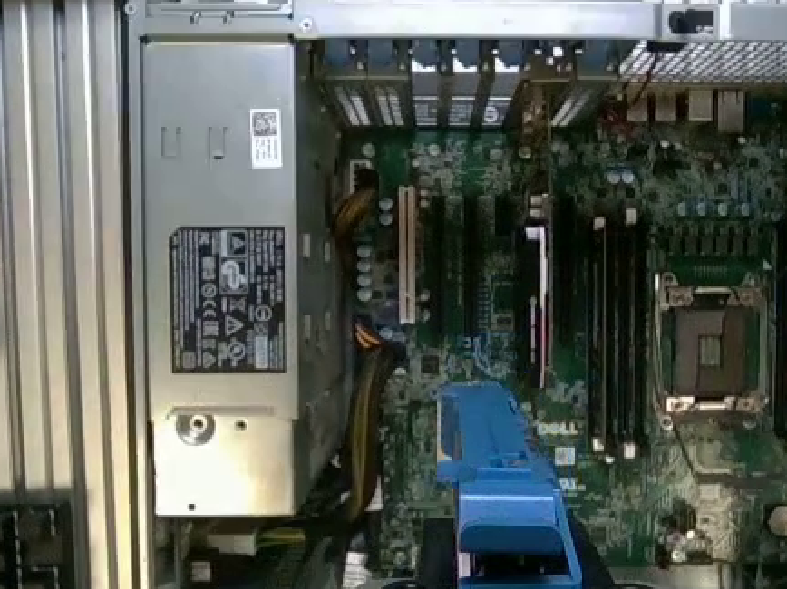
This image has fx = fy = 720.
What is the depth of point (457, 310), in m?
0.46
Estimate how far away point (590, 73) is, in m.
0.35
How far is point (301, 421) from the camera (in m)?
0.33
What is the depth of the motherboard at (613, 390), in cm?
47.4
